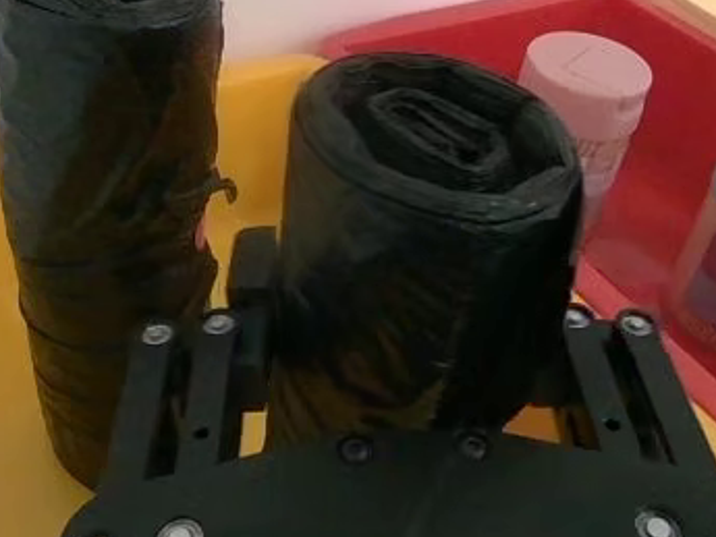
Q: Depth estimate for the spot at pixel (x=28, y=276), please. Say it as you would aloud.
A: nineteen centimetres
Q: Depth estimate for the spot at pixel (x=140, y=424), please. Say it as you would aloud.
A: thirteen centimetres
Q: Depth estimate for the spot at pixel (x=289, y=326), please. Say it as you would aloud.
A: fifteen centimetres
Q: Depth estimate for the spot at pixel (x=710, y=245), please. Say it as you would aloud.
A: twenty-nine centimetres
